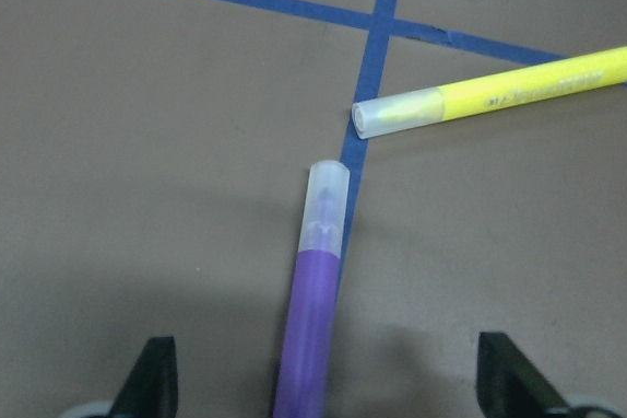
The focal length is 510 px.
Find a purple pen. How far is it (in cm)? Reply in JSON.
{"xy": [299, 398], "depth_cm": 16.1}
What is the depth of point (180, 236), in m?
0.191
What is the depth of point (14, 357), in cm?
17.1
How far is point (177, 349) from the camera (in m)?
0.174
